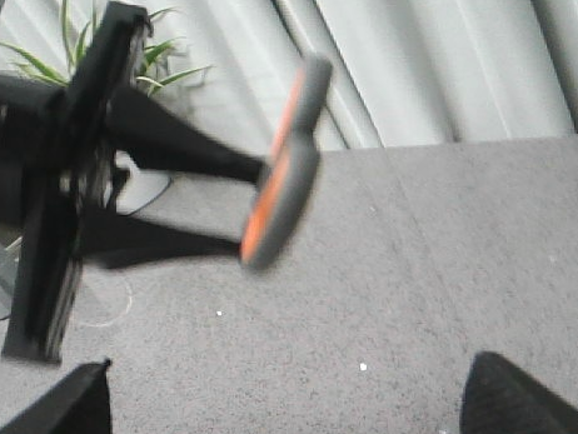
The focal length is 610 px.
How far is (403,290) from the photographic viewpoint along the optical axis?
1.944 ft

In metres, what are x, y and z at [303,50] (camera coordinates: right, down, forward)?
(0.020, -0.231, 0.860)

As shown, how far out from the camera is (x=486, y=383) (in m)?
0.101

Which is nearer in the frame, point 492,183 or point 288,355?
point 288,355

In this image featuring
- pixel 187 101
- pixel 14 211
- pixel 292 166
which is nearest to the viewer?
pixel 292 166

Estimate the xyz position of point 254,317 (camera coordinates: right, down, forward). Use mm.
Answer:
(-38, 112, 680)

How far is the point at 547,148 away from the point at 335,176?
0.980ft

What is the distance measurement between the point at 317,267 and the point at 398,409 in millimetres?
258

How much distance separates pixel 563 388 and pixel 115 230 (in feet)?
1.070

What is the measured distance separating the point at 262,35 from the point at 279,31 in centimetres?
2.6

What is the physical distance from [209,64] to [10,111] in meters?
0.799

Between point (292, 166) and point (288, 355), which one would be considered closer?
point (292, 166)

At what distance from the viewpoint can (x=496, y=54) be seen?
2.214ft

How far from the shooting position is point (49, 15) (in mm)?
1212

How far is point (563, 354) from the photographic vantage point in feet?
1.456

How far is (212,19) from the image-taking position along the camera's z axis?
0.942 m

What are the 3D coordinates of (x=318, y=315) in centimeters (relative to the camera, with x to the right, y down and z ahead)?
(3.0, 10.2, 62.6)

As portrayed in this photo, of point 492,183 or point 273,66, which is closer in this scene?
point 492,183

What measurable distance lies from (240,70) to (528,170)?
490 millimetres

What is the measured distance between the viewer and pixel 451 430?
0.434 meters

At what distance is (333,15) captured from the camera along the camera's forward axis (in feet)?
2.560

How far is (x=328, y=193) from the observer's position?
0.852 meters

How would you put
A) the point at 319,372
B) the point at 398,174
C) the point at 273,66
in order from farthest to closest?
the point at 273,66 > the point at 398,174 > the point at 319,372
